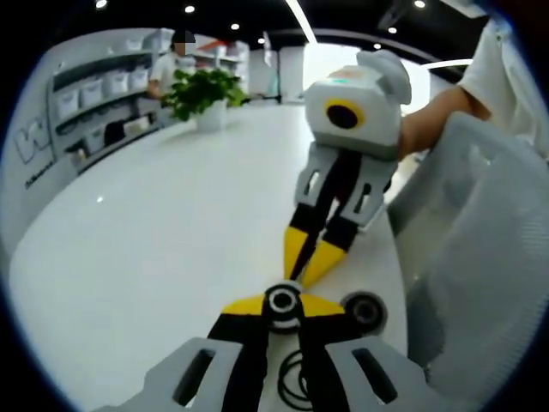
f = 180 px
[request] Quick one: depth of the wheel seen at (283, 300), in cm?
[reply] around 12.3 cm
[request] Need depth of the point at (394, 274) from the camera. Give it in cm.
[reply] around 15.2 cm
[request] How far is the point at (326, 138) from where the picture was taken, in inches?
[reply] around 5.4 in
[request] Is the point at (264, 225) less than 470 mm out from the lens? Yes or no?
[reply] yes
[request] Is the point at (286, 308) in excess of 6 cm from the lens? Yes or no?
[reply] yes
